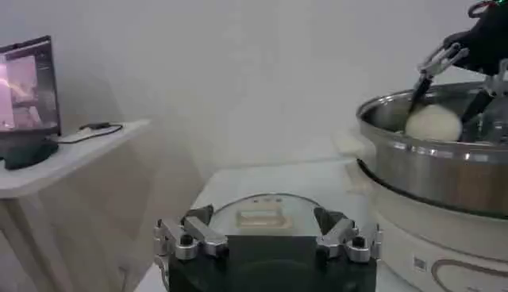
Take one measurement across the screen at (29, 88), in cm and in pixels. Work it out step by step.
Physical span ≈ 25.9 cm
Edges: (29, 41), (30, 133)
Apparent span = √((30 - 29)² + (133 - 41)²) = 92 px
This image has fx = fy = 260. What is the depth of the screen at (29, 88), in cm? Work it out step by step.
Distance from the camera = focal length · physical span / apparent span = 260 · 25.9 / 92 = 73.2 cm
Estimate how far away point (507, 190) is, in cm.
22.9
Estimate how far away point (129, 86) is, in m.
0.821
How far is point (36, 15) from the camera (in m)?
0.799
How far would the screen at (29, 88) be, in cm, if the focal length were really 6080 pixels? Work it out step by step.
Distance from the camera = focal length · physical span / apparent span = 6080 · 25.9 / 92 = 1711.7 cm
